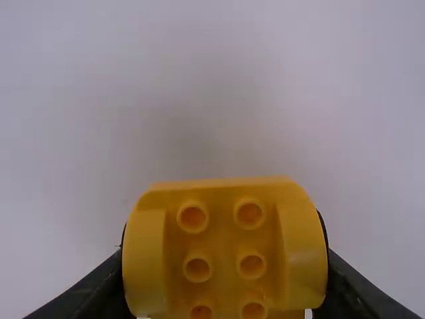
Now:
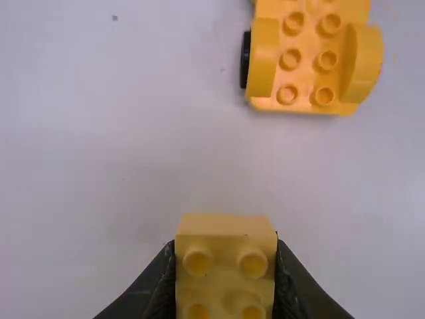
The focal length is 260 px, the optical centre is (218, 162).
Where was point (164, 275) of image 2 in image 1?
on the gripper
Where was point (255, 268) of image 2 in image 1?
moved
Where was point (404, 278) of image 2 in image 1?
out of view
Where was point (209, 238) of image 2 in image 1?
moved
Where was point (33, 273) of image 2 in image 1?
out of view
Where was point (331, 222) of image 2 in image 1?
out of view
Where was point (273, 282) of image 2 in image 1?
on the gripper
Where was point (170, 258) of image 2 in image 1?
on the gripper
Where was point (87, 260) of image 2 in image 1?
out of view
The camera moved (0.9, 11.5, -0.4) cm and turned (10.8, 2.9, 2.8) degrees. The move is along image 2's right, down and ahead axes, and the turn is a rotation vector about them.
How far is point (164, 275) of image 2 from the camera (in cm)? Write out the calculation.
In image 1: it moves with the camera, so can't triangulate
Depth by eye ≈ 7.1 cm
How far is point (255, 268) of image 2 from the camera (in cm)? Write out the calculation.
In image 1: it moved, so can't triangulate
Depth by eye ≈ 8.1 cm
